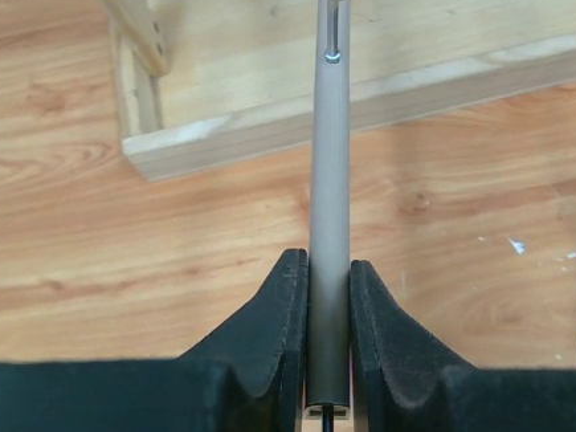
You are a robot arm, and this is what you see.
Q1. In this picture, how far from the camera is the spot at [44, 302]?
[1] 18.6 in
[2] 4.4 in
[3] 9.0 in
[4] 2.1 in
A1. [1] 18.6 in

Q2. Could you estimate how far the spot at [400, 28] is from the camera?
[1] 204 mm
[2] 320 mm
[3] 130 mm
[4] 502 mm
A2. [4] 502 mm

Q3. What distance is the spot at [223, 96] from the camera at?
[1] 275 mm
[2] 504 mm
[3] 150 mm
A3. [2] 504 mm

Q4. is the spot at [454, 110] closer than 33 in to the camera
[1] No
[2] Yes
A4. [2] Yes

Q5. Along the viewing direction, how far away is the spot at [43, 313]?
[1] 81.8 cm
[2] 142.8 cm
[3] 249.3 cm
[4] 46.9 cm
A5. [4] 46.9 cm

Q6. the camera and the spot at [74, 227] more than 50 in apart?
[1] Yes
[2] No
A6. [2] No

